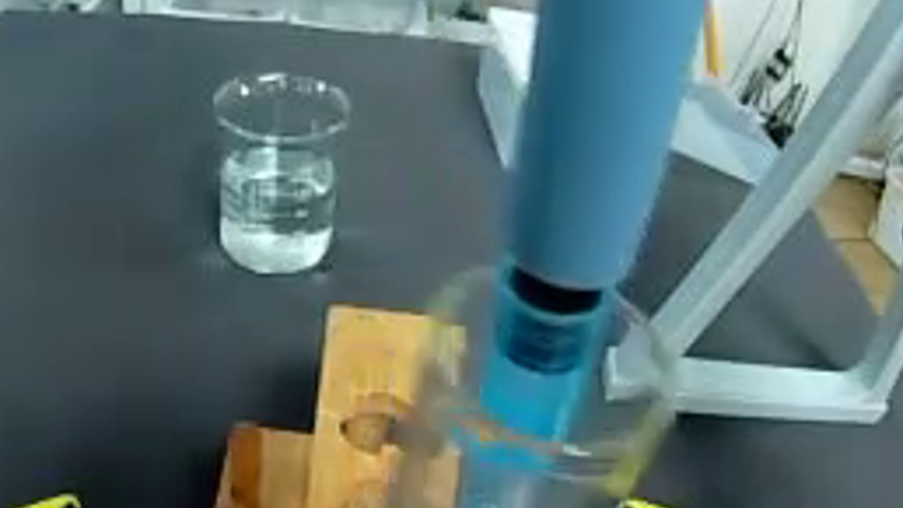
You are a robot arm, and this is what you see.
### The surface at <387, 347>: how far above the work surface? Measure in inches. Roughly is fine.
3 inches

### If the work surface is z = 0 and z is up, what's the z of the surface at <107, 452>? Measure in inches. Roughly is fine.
0 inches

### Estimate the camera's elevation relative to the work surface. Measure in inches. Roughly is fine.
10 inches

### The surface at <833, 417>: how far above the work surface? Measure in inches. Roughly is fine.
0 inches

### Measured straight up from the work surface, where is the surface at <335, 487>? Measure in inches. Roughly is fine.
3 inches

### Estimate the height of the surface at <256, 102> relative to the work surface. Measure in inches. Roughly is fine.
3 inches

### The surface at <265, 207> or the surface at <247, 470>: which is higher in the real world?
The surface at <265, 207>

